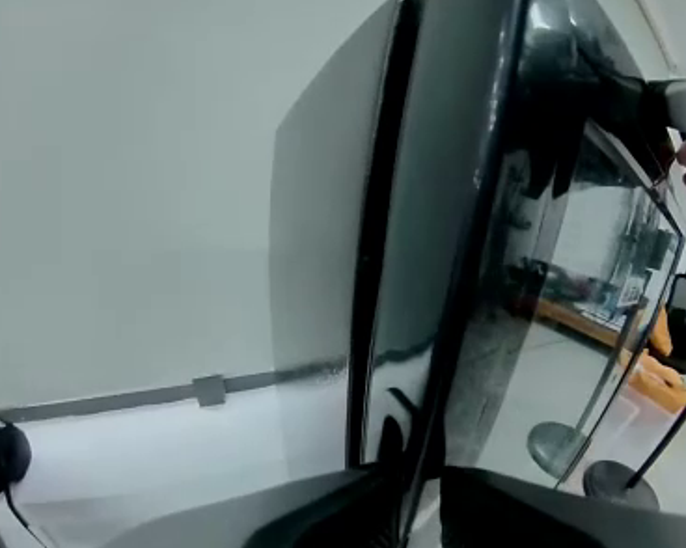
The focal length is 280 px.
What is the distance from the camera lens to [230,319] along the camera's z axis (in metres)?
0.691

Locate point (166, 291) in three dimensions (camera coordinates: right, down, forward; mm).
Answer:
(-392, 26, 614)

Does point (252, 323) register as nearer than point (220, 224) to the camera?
No

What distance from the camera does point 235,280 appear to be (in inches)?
26.23

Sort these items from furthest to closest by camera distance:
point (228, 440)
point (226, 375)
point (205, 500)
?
1. point (226, 375)
2. point (228, 440)
3. point (205, 500)

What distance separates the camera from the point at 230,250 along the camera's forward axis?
642 millimetres

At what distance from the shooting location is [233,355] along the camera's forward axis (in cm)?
72.3

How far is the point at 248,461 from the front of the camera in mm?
576

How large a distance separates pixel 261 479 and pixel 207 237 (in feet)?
1.786

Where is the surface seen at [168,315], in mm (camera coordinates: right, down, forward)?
(-405, 81, 632)

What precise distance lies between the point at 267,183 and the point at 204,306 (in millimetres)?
308

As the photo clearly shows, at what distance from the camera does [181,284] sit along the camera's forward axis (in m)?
0.623

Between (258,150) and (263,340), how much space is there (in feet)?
1.470

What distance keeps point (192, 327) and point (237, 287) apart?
144 mm

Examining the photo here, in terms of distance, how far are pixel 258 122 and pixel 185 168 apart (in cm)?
16.7

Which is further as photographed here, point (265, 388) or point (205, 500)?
point (265, 388)

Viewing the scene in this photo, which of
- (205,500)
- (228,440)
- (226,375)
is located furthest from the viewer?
(226,375)

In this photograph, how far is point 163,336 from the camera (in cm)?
64.0

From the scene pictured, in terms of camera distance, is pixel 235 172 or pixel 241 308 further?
pixel 241 308

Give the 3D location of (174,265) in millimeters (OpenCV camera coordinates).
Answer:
(-364, -28, 605)

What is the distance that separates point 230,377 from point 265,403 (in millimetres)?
119

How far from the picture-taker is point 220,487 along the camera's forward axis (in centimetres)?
52.4

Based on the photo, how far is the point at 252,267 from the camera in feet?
2.196
